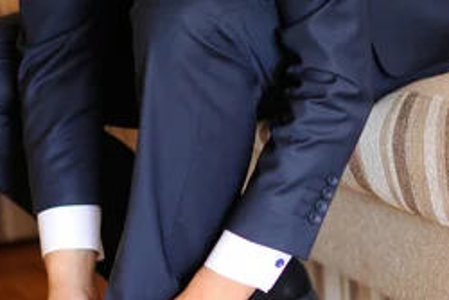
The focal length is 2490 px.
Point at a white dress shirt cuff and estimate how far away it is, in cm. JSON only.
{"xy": [246, 261], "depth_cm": 323.4}
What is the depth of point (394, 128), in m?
3.45
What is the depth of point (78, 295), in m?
3.40
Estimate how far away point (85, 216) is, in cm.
344.9
